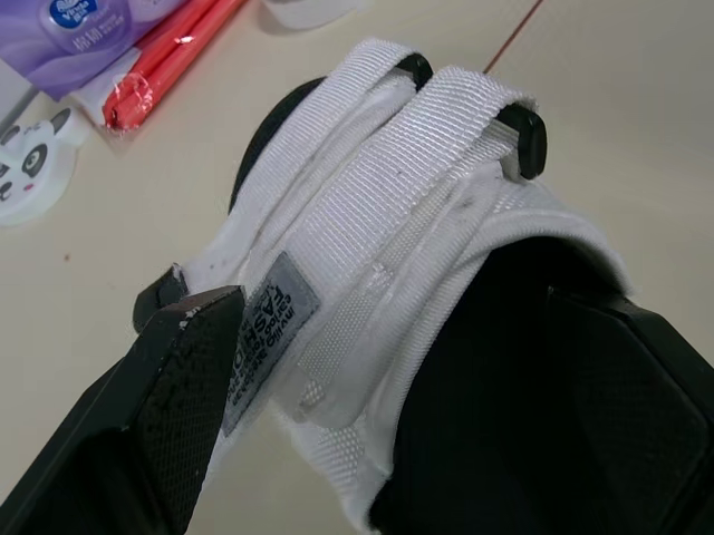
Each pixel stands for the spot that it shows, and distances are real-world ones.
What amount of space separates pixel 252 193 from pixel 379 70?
45mm

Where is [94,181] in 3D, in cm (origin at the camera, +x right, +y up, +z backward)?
(-17.6, 5.8, -29.1)

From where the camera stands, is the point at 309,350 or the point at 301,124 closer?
the point at 309,350

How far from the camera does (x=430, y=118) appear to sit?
96mm

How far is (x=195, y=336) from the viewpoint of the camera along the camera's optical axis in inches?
2.89

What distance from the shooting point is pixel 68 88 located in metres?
0.279

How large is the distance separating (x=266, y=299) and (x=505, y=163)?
59 mm

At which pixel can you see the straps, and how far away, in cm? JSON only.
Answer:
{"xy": [391, 190], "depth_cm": 9.3}

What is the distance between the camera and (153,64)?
27.1 centimetres

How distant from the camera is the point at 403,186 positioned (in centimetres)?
9.2

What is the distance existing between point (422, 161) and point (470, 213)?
15mm

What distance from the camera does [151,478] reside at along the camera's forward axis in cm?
6.0

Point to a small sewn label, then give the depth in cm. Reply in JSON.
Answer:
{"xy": [271, 324], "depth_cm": 9.5}

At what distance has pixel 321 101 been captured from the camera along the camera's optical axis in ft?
0.371

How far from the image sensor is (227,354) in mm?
89

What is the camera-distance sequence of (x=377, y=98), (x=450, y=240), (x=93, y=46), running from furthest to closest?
(x=93, y=46) → (x=377, y=98) → (x=450, y=240)

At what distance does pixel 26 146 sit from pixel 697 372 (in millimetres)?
402

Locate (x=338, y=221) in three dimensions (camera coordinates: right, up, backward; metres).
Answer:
(-0.004, 0.010, -0.096)
